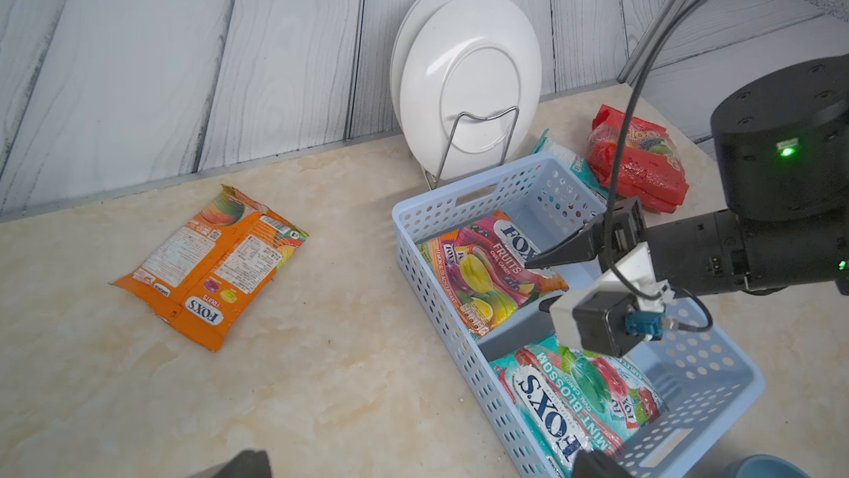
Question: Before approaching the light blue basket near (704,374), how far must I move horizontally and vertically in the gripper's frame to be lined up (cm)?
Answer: Go 32.4 centimetres right and 17.0 centimetres down.

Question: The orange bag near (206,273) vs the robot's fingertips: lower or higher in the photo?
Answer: In the photo, the orange bag near (206,273) appears higher than the robot's fingertips.

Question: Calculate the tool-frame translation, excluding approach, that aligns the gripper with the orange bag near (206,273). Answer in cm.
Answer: Move 22.6 centimetres left and 7.7 centimetres down.

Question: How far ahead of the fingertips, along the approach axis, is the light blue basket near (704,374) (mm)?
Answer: 212 millimetres more.

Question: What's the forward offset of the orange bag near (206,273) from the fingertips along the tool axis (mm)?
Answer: Looks like 260 millimetres.

